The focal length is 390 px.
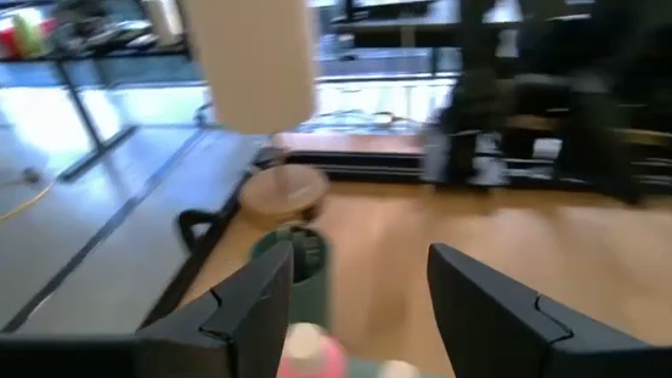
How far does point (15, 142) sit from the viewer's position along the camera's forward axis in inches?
119.32

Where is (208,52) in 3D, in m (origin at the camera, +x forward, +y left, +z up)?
(0.467, 0.154, 0.164)

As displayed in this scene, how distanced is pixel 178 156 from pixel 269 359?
9.204 ft

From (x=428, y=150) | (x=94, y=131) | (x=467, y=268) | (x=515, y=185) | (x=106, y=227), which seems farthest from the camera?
(x=94, y=131)

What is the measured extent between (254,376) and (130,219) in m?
2.326

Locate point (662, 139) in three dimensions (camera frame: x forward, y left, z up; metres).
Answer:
(0.276, -0.225, 0.034)

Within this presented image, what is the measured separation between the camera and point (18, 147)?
2.961 metres

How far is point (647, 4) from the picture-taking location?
29.1cm

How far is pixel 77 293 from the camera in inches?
65.94

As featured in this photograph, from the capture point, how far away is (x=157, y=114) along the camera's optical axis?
328.6 cm

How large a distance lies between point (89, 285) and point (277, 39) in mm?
1747

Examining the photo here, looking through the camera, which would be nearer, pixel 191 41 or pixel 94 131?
pixel 191 41

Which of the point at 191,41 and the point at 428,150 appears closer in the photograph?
the point at 191,41

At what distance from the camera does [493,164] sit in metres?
0.657

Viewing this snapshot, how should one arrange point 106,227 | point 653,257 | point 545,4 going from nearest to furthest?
point 545,4 → point 653,257 → point 106,227

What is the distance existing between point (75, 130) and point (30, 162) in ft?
1.613

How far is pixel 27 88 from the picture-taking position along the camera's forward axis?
400.1 centimetres

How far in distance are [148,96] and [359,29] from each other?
320.9 centimetres

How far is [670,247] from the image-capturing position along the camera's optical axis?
1.694ft

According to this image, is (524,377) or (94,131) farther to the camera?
(94,131)

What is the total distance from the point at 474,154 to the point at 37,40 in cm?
235.3

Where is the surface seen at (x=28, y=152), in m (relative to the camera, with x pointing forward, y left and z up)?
(2.867, 2.322, 0.276)

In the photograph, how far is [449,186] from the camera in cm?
65.5
